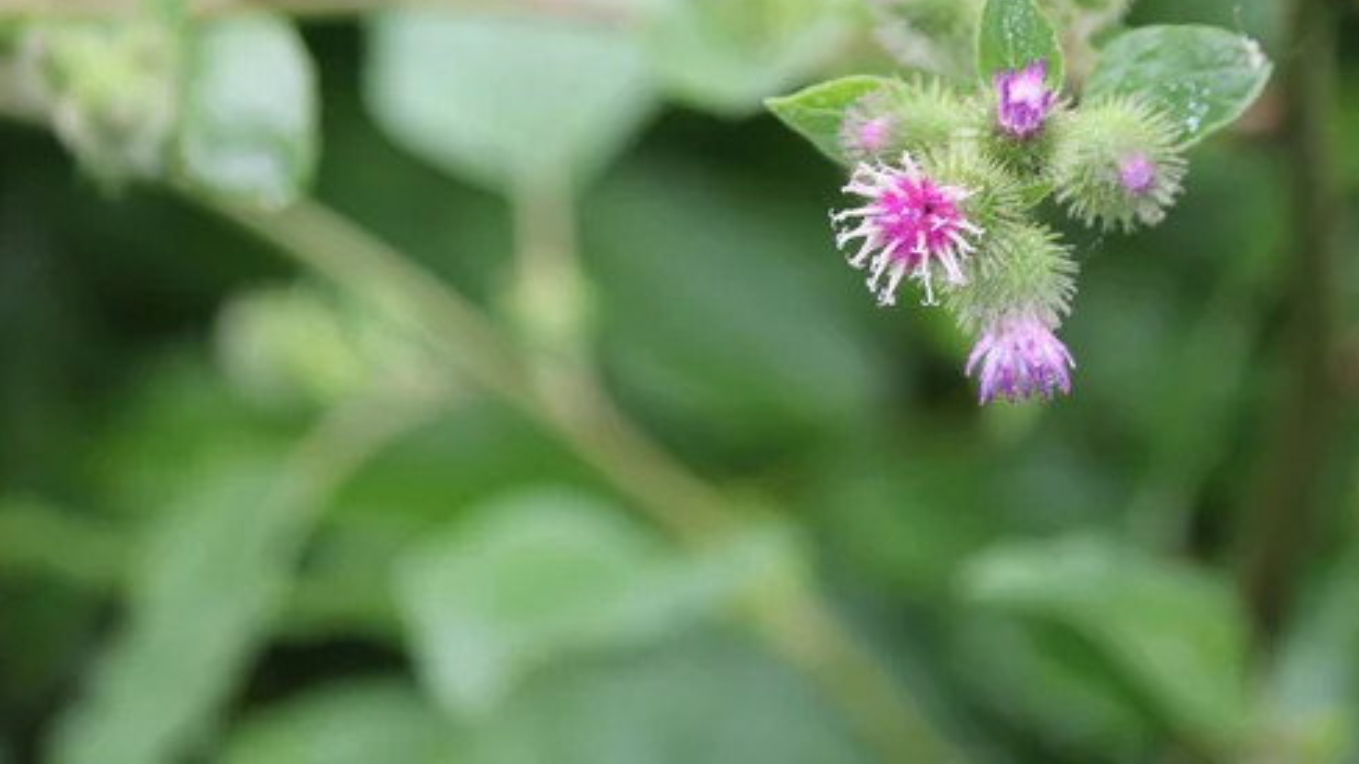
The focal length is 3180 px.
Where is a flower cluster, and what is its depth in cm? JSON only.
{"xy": [985, 204], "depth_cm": 40.0}
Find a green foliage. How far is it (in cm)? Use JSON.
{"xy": [1185, 76], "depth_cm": 42.3}
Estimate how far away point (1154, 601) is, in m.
0.603
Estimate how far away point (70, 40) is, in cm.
59.1
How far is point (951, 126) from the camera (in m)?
0.406
